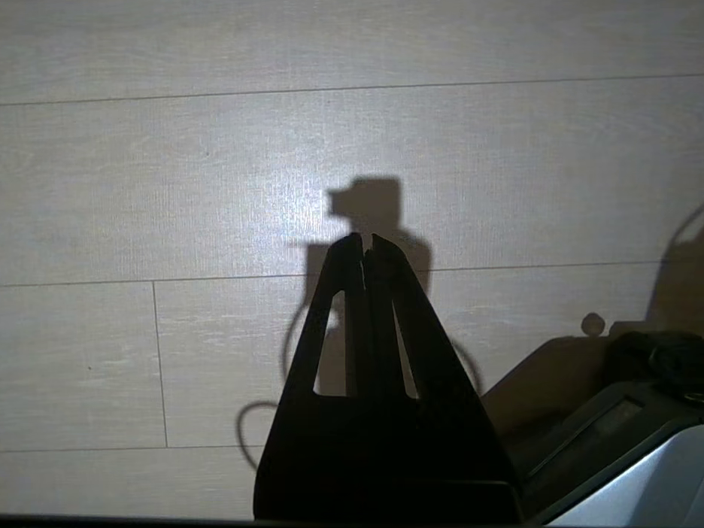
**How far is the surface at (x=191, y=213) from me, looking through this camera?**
52.3 cm.

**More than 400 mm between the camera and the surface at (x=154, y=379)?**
Yes.

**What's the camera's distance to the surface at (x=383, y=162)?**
52.7 cm.

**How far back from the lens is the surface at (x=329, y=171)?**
52.5 cm.

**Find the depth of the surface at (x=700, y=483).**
31.7 cm.

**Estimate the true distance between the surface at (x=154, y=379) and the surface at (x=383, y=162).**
35.2 cm.

